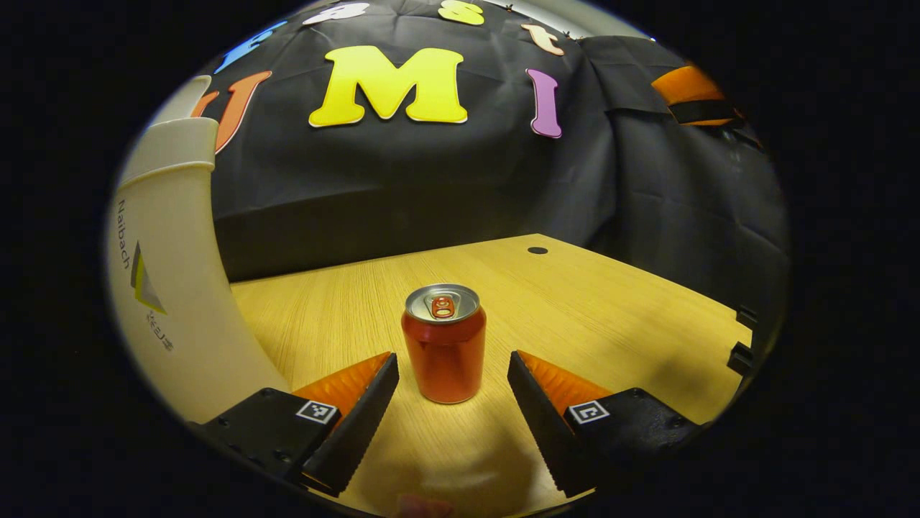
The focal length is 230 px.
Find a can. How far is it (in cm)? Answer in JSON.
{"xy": [445, 314], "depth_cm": 14.7}
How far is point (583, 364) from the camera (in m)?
0.204
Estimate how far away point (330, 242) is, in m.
0.434
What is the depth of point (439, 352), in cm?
14.4
